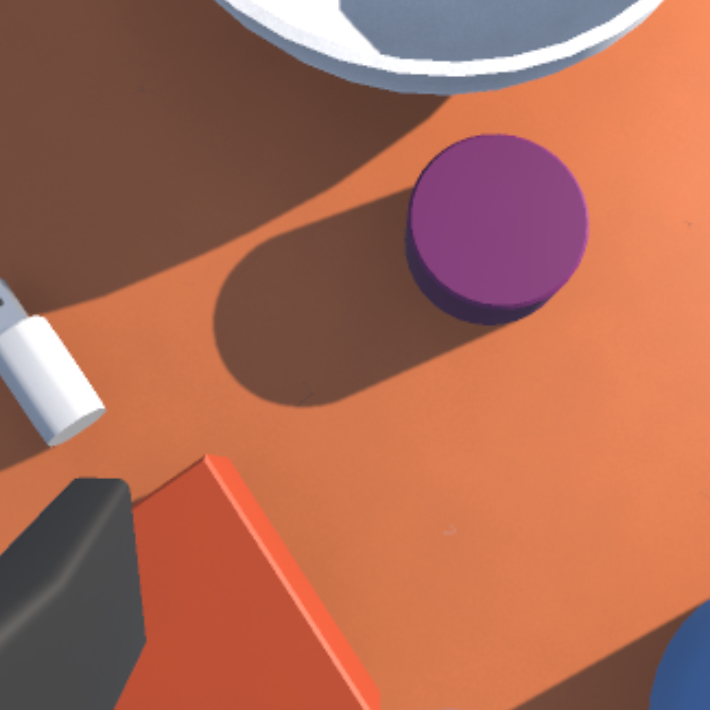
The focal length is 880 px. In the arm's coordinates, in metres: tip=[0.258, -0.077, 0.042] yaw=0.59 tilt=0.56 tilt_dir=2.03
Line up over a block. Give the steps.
Block: pixel (228, 623)
Where the gripper would land: (415, 525)
Gap right in the image ≈ -0.034 m
Gap up in the image ≈ -0.015 m
Image right, in the arm's axes = (cos(yaw), sin(yaw)) = (cos(0.59), sin(0.59)) = (0.831, 0.556)
Image up, in the arm's axes = (-sin(yaw), cos(yaw)) = (-0.556, 0.831)
Move = gap right * image right + gap up * image up = -0.034 * (0.831, 0.556) + (-0.015) * (-0.556, 0.831) = (-0.020, -0.031) m
Goal = tip + move = (0.258, -0.077) + (-0.020, -0.031) = (0.238, -0.108) m
Distance to move = sqrt((-0.020)^2 + (-0.031)^2) = 0.037 m
Lined up before moving (within 0.02 m)? 0.037 >= 0.02, so no
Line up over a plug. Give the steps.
Plug: pixel (33, 363)
Where the gripper would land: (415, 525)
Gap right in the image ≈ -0.080 m
Gap up in the image ≈ 0.032 m
Image right, in the arm's axes = (cos(yaw), sin(yaw)) = (cos(0.59), sin(0.59)) = (0.831, 0.556)
Image up, in the arm's axes = (-sin(yaw), cos(yaw)) = (-0.556, 0.831)
Move = gap right * image right + gap up * image up = -0.080 * (0.831, 0.556) + 0.032 * (-0.556, 0.831) = (-0.084, -0.018) m
Goal = tip + move = (0.258, -0.077) + (-0.084, -0.018) = (0.174, -0.095) m
Distance to move = sqrt((-0.084)^2 + (-0.018)^2) = 0.086 m
Lined up before moving (within 0.02 m)? 0.086 >= 0.02, so no
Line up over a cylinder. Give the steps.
Cylinder: pixel (494, 228)
Where the gripper would land: (415, 525)
Gap right in the image ≈ 0.015 m
Gap up in the image ≈ 0.061 m
Image right, in the arm's axes = (cos(yaw), sin(yaw)) = (cos(0.59), sin(0.59)) = (0.831, 0.556)
Image up, in the arm's axes = (-sin(yaw), cos(yaw)) = (-0.556, 0.831)
Move = gap right * image right + gap up * image up = 0.015 * (0.831, 0.556) + 0.061 * (-0.556, 0.831) = (-0.021, 0.059) m
Goal = tip + move = (0.258, -0.077) + (-0.021, 0.059) = (0.237, -0.018) m
Distance to move = sqrt((-0.021)^2 + 0.059^2) = 0.063 m
Lined up before moving (within 0.02 m)? 0.063 >= 0.02, so no
